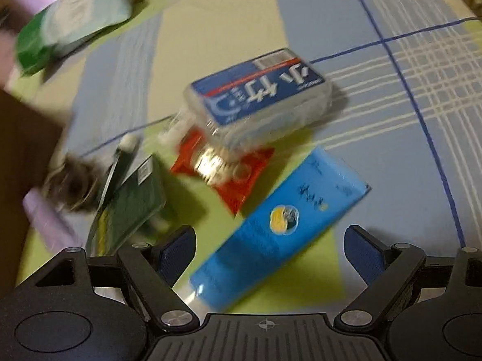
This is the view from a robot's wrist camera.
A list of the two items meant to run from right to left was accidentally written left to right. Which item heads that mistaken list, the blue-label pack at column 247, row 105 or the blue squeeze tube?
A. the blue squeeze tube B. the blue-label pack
B
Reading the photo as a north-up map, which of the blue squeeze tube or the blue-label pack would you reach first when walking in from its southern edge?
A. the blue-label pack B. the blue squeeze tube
B
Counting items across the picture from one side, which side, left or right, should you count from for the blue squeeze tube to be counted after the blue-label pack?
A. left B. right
A
